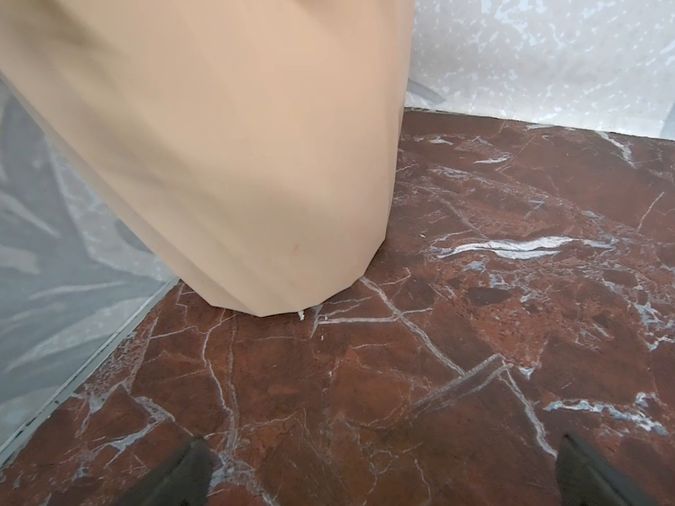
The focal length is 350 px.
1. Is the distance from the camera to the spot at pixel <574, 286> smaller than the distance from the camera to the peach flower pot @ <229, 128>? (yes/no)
no
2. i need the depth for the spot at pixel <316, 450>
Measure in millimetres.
About 177 mm.
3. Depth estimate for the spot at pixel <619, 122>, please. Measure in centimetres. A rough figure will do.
Depth: 34 cm.
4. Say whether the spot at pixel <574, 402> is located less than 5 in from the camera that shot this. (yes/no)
no
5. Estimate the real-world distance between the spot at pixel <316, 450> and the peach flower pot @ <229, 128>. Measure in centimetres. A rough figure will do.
About 14 cm.
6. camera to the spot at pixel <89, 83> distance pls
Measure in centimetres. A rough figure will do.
12 cm or so.
